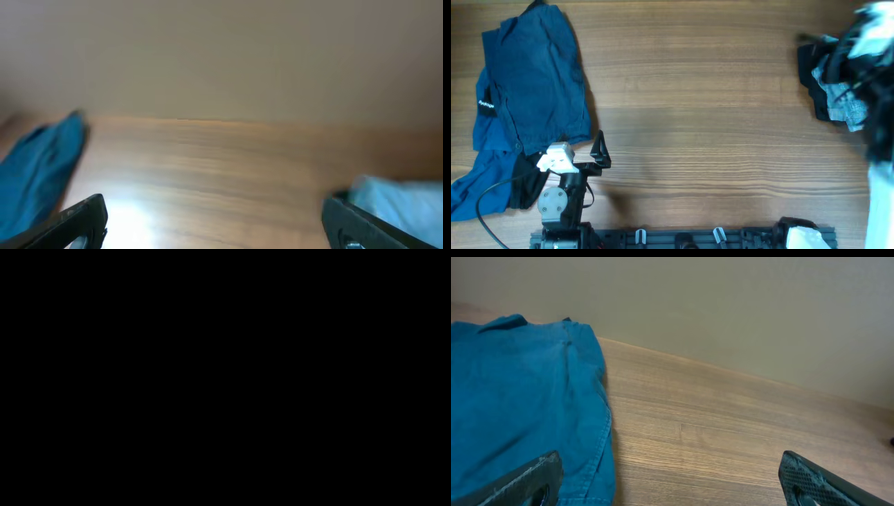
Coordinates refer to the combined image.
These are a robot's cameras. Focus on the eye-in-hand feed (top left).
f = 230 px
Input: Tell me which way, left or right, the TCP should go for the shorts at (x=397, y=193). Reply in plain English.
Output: For alignment with the shorts at (x=397, y=193), the direction of travel is right.
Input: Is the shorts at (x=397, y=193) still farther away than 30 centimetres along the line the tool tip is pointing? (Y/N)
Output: N
